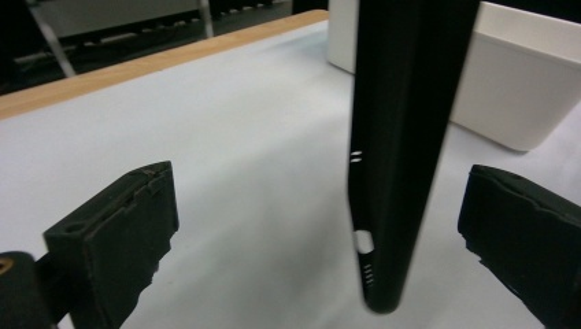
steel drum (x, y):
No steel drum visible.
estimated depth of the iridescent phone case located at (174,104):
Not in frame.
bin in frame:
Yes.
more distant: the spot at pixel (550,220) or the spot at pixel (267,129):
The spot at pixel (267,129).
